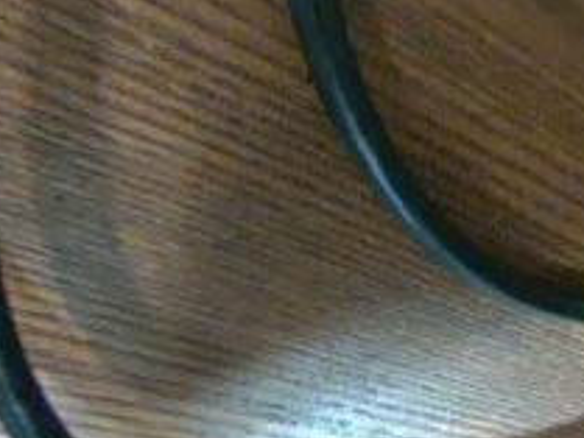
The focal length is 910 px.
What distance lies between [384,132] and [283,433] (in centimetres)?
5.1

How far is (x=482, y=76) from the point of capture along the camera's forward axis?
0.394 feet

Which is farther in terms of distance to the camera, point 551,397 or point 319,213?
point 551,397

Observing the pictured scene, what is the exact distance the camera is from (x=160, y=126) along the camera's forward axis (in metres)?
0.104

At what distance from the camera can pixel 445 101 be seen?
119 millimetres

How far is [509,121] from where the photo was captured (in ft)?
0.412

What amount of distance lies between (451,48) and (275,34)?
25 millimetres

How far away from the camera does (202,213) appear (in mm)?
112

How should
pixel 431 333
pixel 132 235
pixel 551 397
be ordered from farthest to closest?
pixel 551 397, pixel 431 333, pixel 132 235

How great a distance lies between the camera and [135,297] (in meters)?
0.113

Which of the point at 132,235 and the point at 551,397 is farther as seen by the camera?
the point at 551,397

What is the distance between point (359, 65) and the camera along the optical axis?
11.1cm

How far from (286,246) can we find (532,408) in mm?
67

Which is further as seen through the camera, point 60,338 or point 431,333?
point 431,333

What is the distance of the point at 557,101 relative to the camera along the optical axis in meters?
0.128

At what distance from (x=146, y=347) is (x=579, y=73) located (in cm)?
7.1

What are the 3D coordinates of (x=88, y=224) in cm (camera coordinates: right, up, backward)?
(-2.3, -0.1, -10.6)

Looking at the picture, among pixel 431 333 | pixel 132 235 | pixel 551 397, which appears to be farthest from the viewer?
pixel 551 397

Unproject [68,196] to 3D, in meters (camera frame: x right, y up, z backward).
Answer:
(-0.025, 0.002, -0.103)

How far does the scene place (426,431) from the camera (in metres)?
0.149

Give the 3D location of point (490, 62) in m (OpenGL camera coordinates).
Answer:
(0.026, 0.021, -0.119)

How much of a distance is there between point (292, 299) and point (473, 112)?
35 mm
